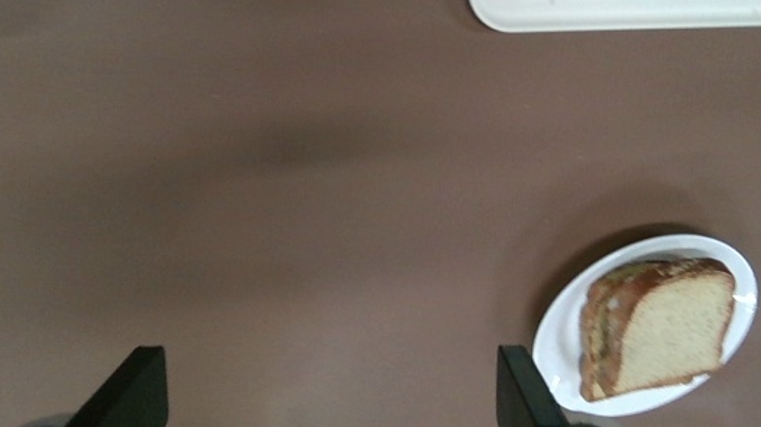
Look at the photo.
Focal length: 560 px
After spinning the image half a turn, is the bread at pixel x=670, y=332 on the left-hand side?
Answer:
yes
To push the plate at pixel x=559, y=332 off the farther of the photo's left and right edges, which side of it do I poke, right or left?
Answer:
right
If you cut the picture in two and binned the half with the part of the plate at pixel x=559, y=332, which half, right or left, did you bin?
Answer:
right
